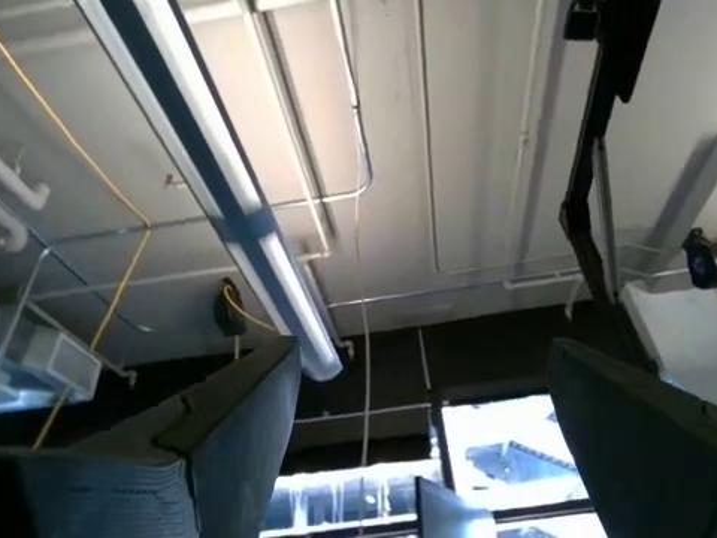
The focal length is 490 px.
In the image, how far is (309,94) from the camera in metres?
1.987

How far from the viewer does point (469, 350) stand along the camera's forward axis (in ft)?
11.827

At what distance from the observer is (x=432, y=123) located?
6.940 ft

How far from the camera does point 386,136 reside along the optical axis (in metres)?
2.182

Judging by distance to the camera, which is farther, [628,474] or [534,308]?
[534,308]

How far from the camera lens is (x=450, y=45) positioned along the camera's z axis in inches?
70.96

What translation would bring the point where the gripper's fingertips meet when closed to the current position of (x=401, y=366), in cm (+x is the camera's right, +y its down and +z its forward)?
(31.1, 71.7, 352.1)

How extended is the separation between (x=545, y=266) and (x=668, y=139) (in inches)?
43.59

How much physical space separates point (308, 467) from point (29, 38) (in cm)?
287.5

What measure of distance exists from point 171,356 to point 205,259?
1308 millimetres

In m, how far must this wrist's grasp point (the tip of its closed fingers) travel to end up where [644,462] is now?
0.048

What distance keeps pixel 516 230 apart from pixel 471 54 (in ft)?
3.968

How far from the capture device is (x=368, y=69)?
189.8 cm

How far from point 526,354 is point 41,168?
3160 mm

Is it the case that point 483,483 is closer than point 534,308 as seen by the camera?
Yes

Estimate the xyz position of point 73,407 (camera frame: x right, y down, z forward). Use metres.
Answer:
(-2.134, 1.039, 3.685)

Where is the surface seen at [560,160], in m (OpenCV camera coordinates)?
(0.988, -0.527, 2.314)

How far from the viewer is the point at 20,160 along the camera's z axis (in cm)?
218.3

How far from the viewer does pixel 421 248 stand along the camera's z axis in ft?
9.473

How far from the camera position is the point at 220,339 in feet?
11.688

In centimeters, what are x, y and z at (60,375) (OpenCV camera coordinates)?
(-195.2, 70.2, 322.3)

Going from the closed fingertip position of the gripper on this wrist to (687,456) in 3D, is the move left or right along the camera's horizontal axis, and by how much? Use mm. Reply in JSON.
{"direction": "right", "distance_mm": 30}

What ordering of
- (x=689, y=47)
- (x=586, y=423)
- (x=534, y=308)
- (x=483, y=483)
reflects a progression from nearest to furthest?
(x=586, y=423), (x=689, y=47), (x=483, y=483), (x=534, y=308)

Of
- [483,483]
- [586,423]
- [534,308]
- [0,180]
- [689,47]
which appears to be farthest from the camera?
[534,308]

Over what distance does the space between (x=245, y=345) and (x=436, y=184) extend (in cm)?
191.2

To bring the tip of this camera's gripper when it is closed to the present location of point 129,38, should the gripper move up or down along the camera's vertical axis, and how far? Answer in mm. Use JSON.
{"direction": "up", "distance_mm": 486}

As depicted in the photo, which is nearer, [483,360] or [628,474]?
[628,474]
